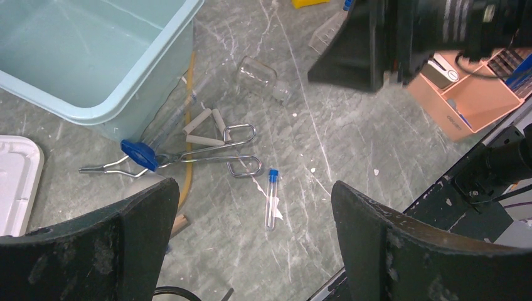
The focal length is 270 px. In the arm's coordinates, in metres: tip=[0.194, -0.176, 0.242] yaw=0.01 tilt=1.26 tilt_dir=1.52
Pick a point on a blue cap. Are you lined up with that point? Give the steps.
Blue cap: pixel (274, 172)
Going straight down, the gripper lands at: (227, 226)
Gap right in the picture ≈ 0.062 m
Gap up in the picture ≈ 0.076 m
Picture right, in the arm's axes = (cos(yaw), sin(yaw)) = (cos(0.01), sin(0.01)) = (1.000, 0.010)
Picture up, in the arm's axes = (-sin(yaw), cos(yaw)) = (-0.010, 1.000)
Move = gap right * picture right + gap up * picture up = 0.062 * (1.000, 0.010) + 0.076 * (-0.010, 1.000) = (0.061, 0.077) m
Goal = tip + move = (0.194, -0.176) + (0.061, 0.077) = (0.255, -0.099) m
Distance to move = sqrt(0.061^2 + 0.077^2) = 0.098 m
Lined up (within 0.02 m)? 0.098 >= 0.02, so no
